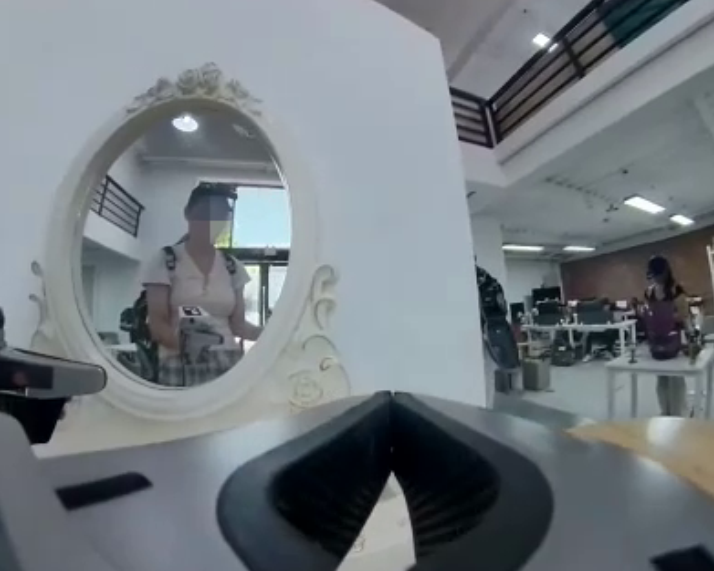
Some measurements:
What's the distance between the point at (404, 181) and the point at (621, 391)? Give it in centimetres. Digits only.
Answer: 368.7
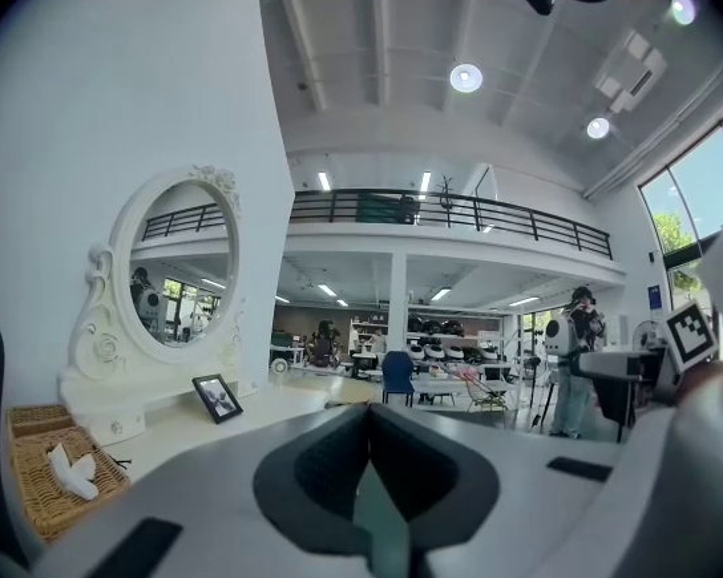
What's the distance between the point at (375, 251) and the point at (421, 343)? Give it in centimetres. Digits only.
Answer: 200.2
